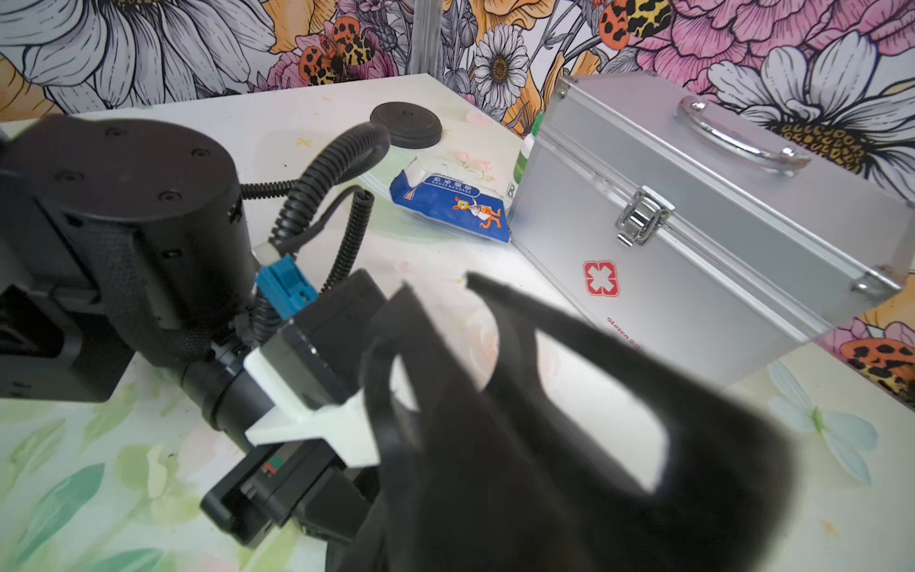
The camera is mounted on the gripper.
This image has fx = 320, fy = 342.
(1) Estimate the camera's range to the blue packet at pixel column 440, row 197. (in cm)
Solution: 35.7 centimeters, roughly.
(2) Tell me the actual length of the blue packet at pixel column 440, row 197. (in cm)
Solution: I'd guess 13.4 centimeters.
